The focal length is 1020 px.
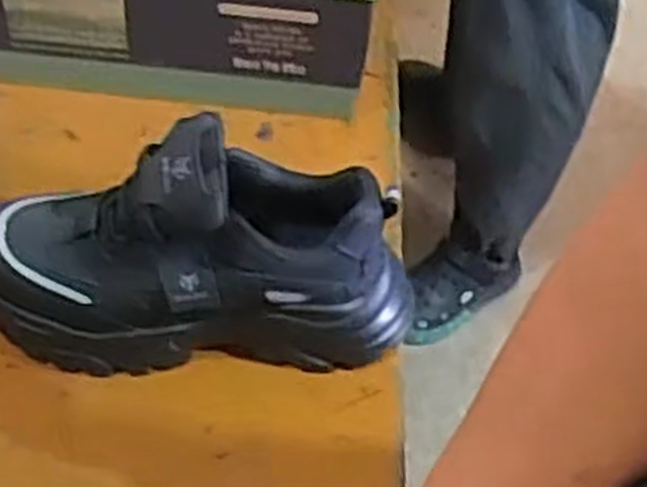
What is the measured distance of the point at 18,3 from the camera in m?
0.809

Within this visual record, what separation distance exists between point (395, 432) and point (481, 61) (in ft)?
2.509

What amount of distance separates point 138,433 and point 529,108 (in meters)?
0.921

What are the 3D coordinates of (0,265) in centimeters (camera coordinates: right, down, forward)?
(-21.4, 1.4, 66.9)

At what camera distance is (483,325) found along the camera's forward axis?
1.698 m

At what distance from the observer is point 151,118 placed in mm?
856

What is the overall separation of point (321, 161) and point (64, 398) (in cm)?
29.8

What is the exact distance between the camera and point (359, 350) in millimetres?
720

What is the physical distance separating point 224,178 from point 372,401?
199 mm

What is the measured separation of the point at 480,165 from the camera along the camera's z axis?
1.506m

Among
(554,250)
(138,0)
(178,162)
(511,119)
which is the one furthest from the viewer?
(554,250)

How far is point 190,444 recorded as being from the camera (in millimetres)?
675

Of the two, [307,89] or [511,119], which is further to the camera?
[511,119]

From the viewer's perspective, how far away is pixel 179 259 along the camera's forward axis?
25.80 inches

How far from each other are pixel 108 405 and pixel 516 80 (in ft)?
2.881

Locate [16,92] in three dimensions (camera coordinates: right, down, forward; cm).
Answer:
(-26.1, -12.9, 86.6)

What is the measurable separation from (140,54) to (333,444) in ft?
1.195

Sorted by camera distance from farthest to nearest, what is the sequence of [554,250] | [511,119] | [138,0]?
[554,250], [511,119], [138,0]

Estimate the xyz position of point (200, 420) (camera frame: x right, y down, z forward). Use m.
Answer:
(-0.083, 0.120, 0.687)

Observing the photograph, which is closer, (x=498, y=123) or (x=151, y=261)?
(x=151, y=261)

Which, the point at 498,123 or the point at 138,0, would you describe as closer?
the point at 138,0

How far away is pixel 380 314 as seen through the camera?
2.336ft

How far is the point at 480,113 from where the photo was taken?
1429 mm
